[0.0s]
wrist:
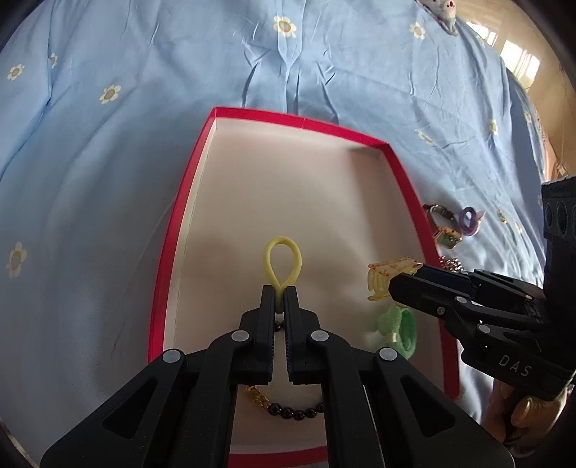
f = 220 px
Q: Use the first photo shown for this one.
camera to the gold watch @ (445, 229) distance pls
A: 19.8 centimetres
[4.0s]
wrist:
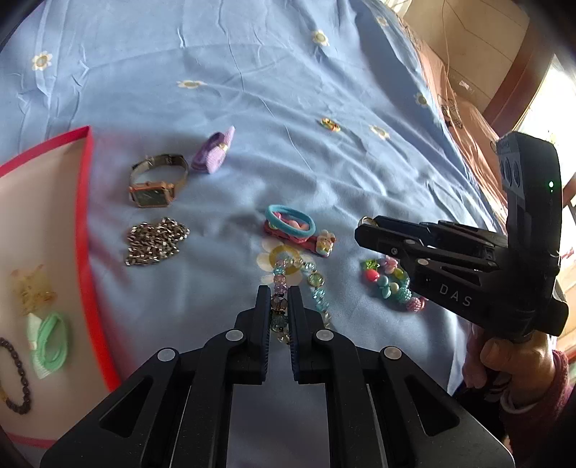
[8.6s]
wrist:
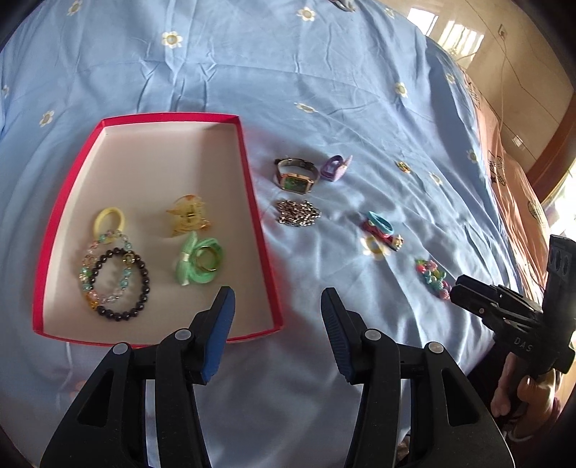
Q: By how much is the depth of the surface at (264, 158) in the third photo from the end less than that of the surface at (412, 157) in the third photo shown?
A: 22.3 centimetres
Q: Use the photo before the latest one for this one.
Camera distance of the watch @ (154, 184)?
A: 15.3 centimetres
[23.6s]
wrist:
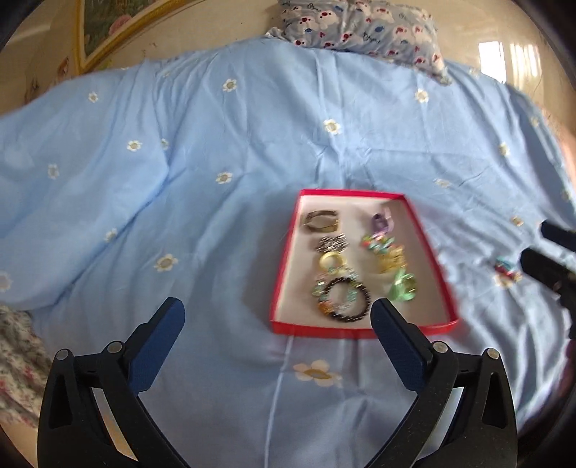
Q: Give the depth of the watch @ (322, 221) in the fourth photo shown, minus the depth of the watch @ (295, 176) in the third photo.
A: 11.3 centimetres
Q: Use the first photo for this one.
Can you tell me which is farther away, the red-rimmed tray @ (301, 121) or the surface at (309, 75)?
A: the surface at (309, 75)
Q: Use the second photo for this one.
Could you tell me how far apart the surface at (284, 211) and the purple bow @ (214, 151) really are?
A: 7.9 centimetres
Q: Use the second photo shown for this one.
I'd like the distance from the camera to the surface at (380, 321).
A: 14.7 centimetres
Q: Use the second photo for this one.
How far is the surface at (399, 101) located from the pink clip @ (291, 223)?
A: 54.3 centimetres
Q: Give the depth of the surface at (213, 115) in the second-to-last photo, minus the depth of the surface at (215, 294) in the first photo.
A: 13.7 centimetres
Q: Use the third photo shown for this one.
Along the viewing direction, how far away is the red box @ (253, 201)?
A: 20.8 centimetres
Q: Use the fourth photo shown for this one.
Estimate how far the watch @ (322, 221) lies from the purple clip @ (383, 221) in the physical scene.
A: 10.5 centimetres
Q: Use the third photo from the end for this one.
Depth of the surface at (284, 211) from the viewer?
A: 18.4 centimetres
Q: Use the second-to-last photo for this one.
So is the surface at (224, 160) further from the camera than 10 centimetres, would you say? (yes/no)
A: yes
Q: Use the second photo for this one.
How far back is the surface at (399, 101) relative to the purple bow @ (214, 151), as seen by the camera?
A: 26.9 centimetres
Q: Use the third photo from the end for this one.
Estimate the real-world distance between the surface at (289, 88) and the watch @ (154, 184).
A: 30.8 centimetres
